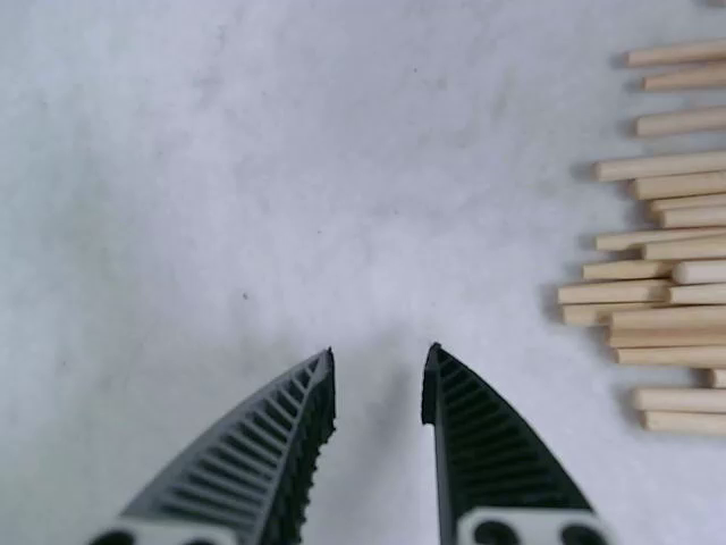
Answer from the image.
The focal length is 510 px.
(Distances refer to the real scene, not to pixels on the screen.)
The estimated distance from the spot at pixel (x=438, y=117) to the spot at pixel (x=293, y=443) is 9 cm.
The real-world distance between the spot at pixel (x=74, y=177) and the spot at pixel (x=541, y=124) is approximately 13 cm.
The estimated depth of the spot at pixel (x=35, y=383) from the camera is 14 cm.
Looking through the camera, the spot at pixel (x=541, y=124) is about 13 cm away.
In this image, the depth of the spot at pixel (x=172, y=190) is roughly 14 cm.
In this image, the depth of the spot at pixel (x=43, y=274) is roughly 14 cm.
From the camera's viewpoint, the closer of the spot at pixel (x=74, y=177) and the spot at pixel (x=293, y=443) is the spot at pixel (x=293, y=443).
From the lens, the spot at pixel (x=438, y=117) is about 13 cm away.
